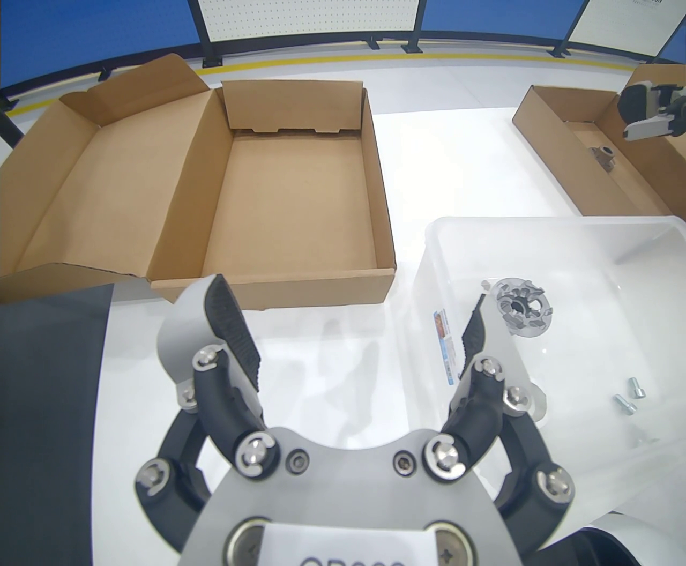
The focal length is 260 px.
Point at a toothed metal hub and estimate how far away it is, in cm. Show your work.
Location: (519, 311)
Opposite edges: (510, 278), (537, 336)
Span in the image = √((537 - 510)² + (336 - 278)²) = 64 px
True span ≈ 5.7 cm
Distance = focal length · true span / span in the image = 260 · 5.7 / 64 = 23.2 cm
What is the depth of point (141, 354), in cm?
26.0
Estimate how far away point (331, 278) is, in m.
0.23
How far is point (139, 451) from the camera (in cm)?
22.2
